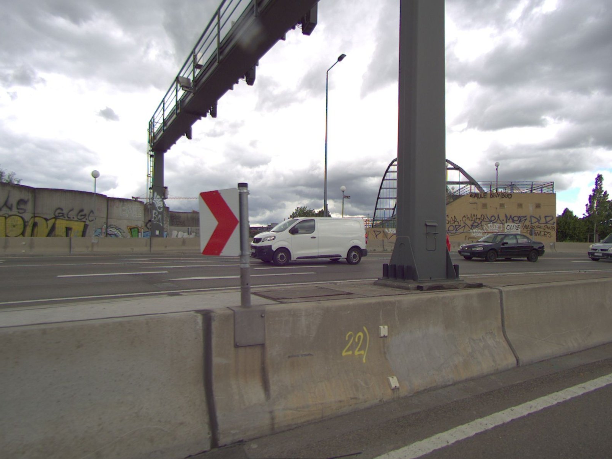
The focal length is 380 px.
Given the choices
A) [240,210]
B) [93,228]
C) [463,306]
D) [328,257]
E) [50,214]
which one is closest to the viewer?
[240,210]

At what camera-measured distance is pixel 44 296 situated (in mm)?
7284

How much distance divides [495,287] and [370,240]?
11.7 meters

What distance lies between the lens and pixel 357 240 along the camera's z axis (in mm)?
15907

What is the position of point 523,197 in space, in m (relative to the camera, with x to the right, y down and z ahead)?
(17.40, -2.48, 31.09)

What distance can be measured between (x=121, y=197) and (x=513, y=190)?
30.5 meters

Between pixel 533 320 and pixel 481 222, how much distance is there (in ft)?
94.4

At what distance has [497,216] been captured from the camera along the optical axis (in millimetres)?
31215

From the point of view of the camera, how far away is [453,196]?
103 feet

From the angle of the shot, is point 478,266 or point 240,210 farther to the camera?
point 478,266

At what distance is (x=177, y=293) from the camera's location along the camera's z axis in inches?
311

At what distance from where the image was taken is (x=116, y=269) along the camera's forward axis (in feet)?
37.6

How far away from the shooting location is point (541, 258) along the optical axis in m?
20.2

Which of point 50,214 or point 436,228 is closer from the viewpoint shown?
point 436,228

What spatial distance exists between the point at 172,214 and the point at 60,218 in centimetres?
1609

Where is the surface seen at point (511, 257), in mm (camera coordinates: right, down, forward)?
(10514, 1402, 19860)

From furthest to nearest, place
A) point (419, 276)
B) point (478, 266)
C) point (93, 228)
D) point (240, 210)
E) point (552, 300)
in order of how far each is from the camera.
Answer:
point (93, 228)
point (478, 266)
point (552, 300)
point (419, 276)
point (240, 210)

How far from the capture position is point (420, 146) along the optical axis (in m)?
4.66

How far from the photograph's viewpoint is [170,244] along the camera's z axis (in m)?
19.1

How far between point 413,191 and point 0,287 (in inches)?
347

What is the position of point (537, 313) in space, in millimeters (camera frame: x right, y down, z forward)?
(2951, 1031, 4949)

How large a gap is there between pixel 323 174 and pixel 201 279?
15409mm

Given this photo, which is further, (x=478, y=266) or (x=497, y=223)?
(x=497, y=223)
